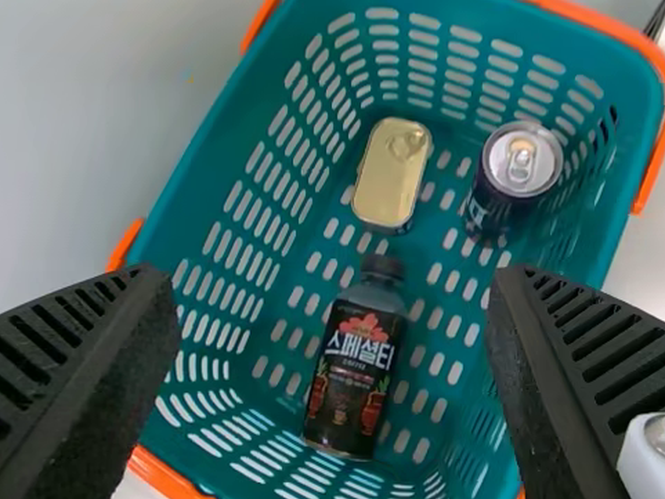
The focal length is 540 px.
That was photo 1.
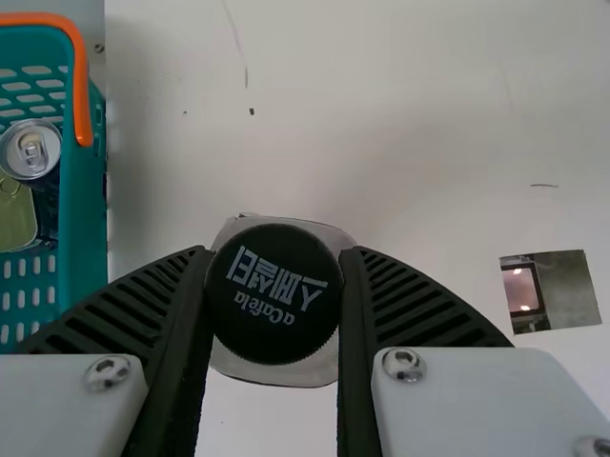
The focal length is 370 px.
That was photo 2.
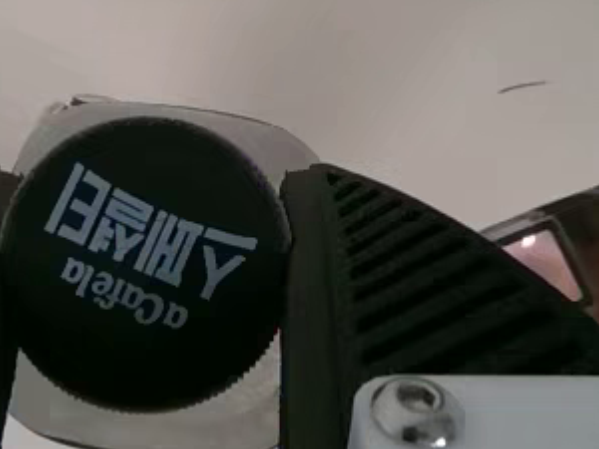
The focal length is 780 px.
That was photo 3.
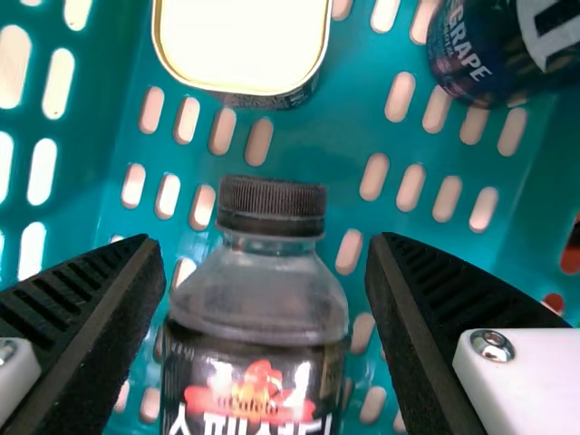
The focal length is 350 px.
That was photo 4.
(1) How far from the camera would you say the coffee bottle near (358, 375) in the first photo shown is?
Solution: about 16.7 inches
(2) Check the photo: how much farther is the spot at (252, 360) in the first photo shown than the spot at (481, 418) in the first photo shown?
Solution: about 5.6 inches
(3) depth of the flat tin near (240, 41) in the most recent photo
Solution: about 4.4 inches
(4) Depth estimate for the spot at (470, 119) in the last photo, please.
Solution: about 6.3 inches
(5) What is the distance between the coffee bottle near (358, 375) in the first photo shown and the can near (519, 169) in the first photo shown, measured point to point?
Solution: about 7.8 inches
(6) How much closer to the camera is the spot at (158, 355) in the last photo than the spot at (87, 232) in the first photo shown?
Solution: 9.5 inches
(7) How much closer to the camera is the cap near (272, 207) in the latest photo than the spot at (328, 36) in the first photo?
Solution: 12.1 inches
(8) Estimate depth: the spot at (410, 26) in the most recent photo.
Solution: about 6.2 inches
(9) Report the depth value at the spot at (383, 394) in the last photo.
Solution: about 7.0 inches
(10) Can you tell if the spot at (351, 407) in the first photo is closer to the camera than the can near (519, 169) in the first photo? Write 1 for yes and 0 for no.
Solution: 0
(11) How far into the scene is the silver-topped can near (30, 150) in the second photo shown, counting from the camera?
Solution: about 12.2 inches
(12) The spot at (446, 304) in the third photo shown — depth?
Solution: about 3.6 inches
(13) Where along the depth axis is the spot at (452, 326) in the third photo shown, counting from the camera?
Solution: about 3.6 inches
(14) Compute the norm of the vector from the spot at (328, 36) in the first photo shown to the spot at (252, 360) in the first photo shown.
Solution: about 11.6 inches
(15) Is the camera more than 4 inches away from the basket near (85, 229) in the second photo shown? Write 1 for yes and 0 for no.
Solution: 1
